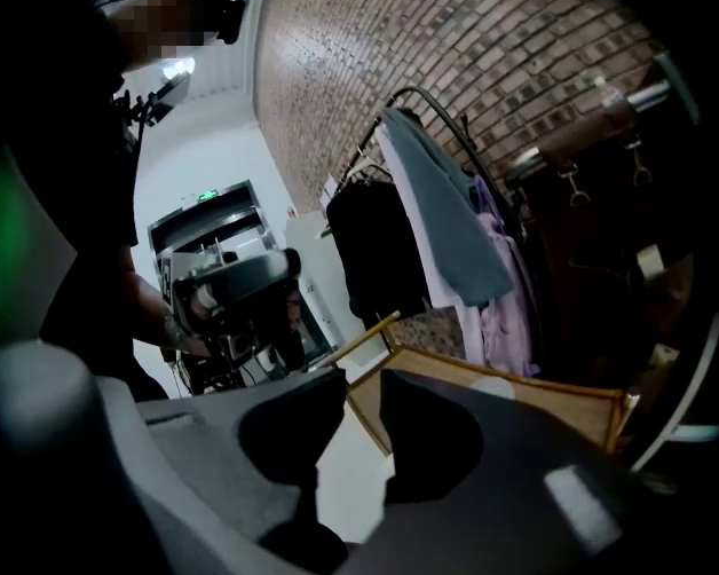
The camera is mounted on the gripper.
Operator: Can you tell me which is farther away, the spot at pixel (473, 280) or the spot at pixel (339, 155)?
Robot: The spot at pixel (339, 155).
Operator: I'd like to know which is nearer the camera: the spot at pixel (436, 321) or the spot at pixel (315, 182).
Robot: The spot at pixel (436, 321).
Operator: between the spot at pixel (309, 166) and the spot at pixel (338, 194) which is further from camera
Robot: The spot at pixel (309, 166).
